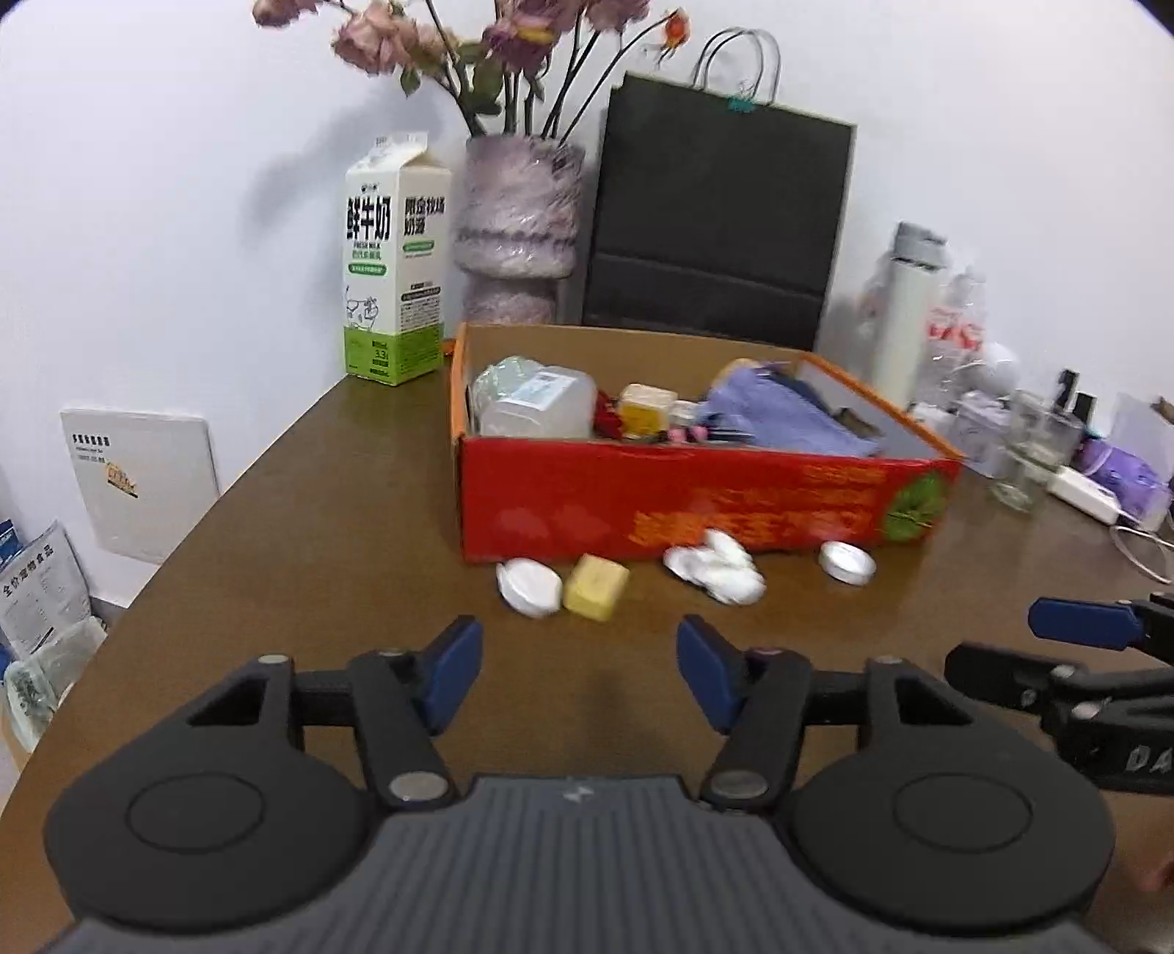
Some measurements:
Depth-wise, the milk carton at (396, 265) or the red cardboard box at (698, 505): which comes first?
The closer one is the red cardboard box.

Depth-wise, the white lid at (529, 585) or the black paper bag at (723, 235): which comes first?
The closer one is the white lid.

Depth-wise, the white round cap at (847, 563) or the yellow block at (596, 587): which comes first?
The closer one is the yellow block.

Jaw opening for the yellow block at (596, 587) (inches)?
1.0in

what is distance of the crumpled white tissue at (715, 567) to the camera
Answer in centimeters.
Looks like 26.5cm.

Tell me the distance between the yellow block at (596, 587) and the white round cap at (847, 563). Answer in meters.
Around 0.154m, point to point.

